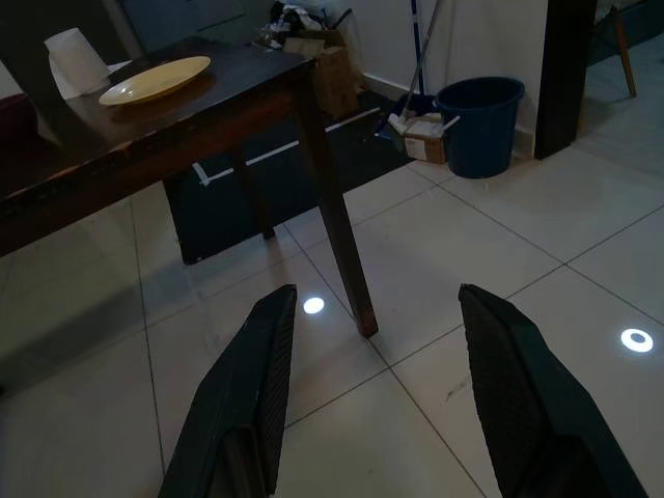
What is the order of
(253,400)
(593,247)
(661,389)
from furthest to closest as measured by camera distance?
(593,247), (661,389), (253,400)

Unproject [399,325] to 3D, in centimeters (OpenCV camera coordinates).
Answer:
(18.3, 21.2, 108.3)

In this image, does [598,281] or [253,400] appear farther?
[598,281]

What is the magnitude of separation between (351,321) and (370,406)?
25.2 cm

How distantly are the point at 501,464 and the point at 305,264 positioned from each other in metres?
1.275

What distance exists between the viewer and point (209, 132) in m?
0.621

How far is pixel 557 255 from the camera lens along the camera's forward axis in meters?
1.139

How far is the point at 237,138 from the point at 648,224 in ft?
3.756

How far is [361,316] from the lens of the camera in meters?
1.032

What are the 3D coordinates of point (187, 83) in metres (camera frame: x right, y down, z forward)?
(-0.238, -0.269, 0.719)

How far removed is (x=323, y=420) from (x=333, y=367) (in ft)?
0.442

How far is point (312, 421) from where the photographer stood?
0.937 meters

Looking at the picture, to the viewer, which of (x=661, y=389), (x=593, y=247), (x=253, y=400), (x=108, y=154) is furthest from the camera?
(x=593, y=247)

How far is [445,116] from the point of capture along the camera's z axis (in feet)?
4.696

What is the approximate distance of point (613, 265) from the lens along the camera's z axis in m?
1.072

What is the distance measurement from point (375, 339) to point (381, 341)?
0.018m

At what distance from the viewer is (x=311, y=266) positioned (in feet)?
4.402

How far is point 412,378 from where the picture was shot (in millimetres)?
962

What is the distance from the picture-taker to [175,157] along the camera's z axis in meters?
0.615

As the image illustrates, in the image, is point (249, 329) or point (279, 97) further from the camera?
point (279, 97)

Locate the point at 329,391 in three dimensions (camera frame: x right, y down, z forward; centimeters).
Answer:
(0.3, 34.8, 98.6)

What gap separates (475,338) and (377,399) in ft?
2.985

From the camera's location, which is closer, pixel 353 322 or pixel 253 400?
pixel 253 400
